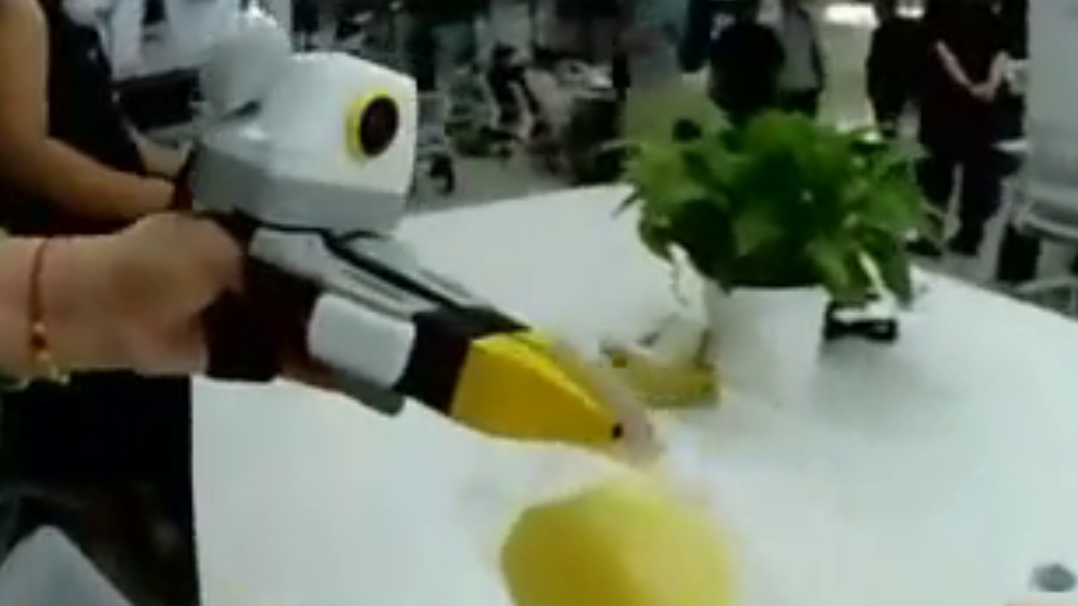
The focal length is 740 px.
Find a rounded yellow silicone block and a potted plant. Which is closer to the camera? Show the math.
Rounded yellow silicone block: pixel (621, 572), depth ≈ 21.2 cm
Potted plant: pixel (792, 215), depth ≈ 76.3 cm
Compare the depths: 21.2 < 76.3
Closer to the camera: rounded yellow silicone block
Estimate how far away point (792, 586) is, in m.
0.532
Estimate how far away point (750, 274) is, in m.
0.800
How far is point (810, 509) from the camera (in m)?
0.626
